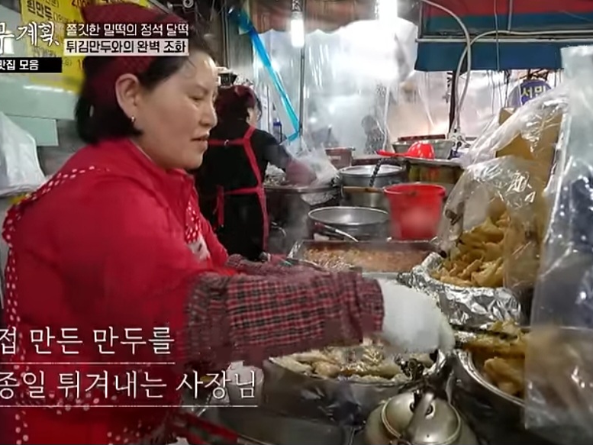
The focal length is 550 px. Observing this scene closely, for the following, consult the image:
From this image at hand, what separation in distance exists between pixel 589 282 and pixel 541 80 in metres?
2.25

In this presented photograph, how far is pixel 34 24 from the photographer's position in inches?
29.9

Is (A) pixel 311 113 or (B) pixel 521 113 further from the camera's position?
(A) pixel 311 113

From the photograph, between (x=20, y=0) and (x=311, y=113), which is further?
(x=311, y=113)

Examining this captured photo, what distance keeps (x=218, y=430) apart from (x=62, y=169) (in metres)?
0.37

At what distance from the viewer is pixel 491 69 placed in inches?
92.6

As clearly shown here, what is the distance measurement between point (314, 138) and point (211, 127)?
3.34 meters

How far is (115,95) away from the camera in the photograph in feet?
1.98

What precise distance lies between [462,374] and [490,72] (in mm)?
2281

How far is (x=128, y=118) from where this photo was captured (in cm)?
60

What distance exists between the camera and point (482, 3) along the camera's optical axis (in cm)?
217

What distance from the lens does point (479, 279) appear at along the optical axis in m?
0.96

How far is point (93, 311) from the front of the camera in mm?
577

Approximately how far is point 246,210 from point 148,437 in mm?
1293

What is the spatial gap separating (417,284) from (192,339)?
60cm

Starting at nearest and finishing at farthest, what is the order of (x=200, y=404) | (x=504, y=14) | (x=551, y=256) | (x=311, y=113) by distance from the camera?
1. (x=551, y=256)
2. (x=200, y=404)
3. (x=504, y=14)
4. (x=311, y=113)

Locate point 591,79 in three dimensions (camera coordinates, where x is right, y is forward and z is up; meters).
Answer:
(0.28, 0.50, 0.13)

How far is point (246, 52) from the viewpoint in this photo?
302 cm

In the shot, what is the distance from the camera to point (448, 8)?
7.12 ft

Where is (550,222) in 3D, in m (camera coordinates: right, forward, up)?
(0.24, 0.51, 0.00)

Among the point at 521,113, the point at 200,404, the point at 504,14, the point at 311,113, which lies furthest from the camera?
the point at 311,113

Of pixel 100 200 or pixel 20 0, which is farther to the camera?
pixel 20 0

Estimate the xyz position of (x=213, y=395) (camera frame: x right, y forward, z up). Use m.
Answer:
(-0.12, 0.78, -0.24)
